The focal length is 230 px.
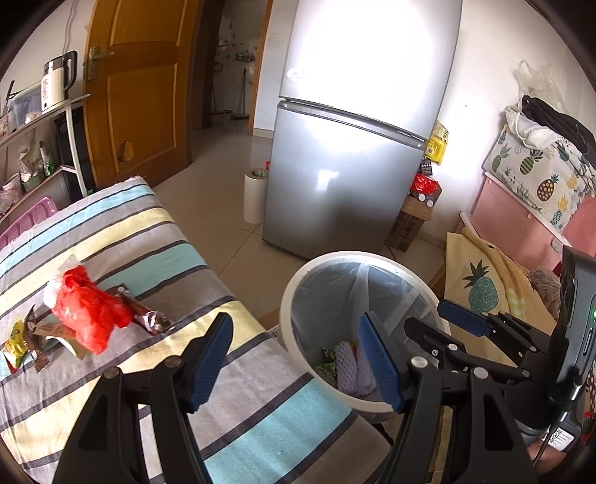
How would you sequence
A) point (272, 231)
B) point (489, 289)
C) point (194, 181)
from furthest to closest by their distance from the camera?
point (194, 181)
point (272, 231)
point (489, 289)

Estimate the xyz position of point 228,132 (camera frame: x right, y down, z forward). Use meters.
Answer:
(-0.791, -1.464, 2.359)

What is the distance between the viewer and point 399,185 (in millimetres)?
645

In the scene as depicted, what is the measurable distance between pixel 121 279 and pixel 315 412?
9.06 inches

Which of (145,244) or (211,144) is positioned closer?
(145,244)

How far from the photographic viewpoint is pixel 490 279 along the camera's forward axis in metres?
0.413

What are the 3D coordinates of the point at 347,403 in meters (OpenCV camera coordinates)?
(0.052, 0.144, 0.186)

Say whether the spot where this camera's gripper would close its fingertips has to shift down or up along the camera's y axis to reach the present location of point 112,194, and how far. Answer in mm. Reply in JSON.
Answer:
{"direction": "up", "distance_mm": 145}

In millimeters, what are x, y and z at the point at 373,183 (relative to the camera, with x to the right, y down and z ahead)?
(250, -230, 670)

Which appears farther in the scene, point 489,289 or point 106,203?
point 489,289

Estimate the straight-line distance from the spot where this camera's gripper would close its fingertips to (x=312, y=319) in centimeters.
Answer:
24.7

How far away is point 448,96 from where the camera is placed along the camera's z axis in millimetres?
730

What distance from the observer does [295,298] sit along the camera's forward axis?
292mm

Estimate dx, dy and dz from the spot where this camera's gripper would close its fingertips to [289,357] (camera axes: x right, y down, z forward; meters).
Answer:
(-0.004, 0.052, 0.051)

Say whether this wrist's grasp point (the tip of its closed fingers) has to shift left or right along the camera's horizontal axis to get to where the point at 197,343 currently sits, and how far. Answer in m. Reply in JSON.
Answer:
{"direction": "left", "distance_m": 0.040}

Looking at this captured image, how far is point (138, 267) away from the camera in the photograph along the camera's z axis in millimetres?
212

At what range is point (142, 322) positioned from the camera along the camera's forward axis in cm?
16.3

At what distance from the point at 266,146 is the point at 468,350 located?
2269mm

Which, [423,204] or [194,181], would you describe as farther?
[194,181]

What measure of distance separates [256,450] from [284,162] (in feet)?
2.499

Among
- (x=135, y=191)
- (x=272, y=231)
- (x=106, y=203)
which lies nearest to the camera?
(x=106, y=203)

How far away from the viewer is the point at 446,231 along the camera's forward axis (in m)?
1.187

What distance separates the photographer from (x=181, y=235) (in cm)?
27.0

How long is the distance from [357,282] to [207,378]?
33.1 cm

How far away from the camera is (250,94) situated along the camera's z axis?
9.579 feet

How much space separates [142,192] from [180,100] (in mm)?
1305

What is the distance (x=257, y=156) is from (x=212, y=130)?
43.41 inches
